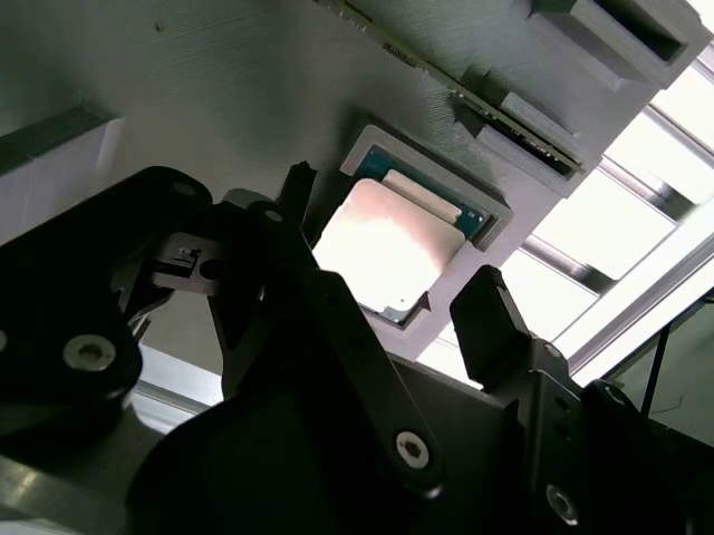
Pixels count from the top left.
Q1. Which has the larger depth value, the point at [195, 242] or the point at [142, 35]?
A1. The point at [142, 35]

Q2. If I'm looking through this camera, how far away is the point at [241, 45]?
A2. 0.128 m

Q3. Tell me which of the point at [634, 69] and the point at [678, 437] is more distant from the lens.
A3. The point at [678, 437]

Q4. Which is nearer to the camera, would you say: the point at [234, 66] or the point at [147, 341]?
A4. The point at [234, 66]

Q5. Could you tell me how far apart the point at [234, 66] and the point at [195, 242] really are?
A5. 0.063 m

